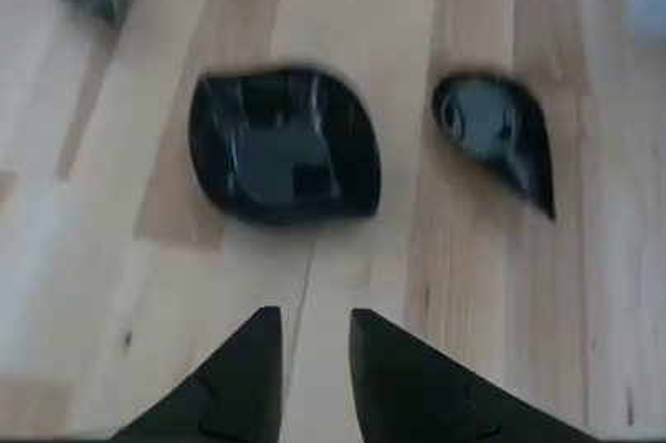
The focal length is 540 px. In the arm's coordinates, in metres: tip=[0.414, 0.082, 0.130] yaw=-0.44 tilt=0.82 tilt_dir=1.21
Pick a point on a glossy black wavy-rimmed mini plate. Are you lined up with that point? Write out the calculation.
Glossy black wavy-rimmed mini plate: pixel (285, 146)
Going straight down, the gripper lands at: (314, 418)
Gap right in the picture ≈ -0.009 m
Gap up in the picture ≈ 0.117 m
Picture right, in the arm's axes = (cos(yaw), sin(yaw)) = (cos(-0.44), sin(-0.44)) = (0.905, -0.426)
Picture up, in the arm's axes = (-sin(yaw), cos(yaw)) = (0.426, 0.905)
Move = gap right × picture right + gap up × picture up = -0.009 × (0.905, -0.426) + 0.117 × (0.426, 0.905) = (0.042, 0.110) m
Target = tip + move = (0.414, 0.082) + (0.042, 0.110) = (0.456, 0.192) m
Length of the move = √(0.042² + 0.110²) = 0.118 m
Lined up (within 0.02 m)? 0.118 ≥ 0.02, so no
